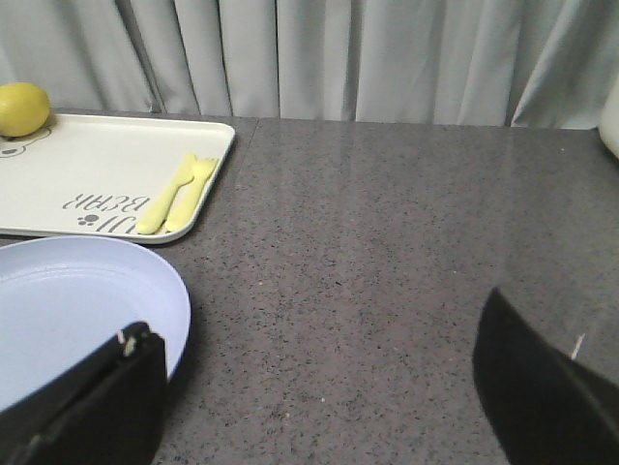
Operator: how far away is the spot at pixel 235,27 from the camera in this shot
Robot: 633mm
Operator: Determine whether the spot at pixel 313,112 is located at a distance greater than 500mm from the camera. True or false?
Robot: true
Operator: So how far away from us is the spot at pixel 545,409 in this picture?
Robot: 85mm
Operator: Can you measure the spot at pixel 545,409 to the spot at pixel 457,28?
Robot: 618mm
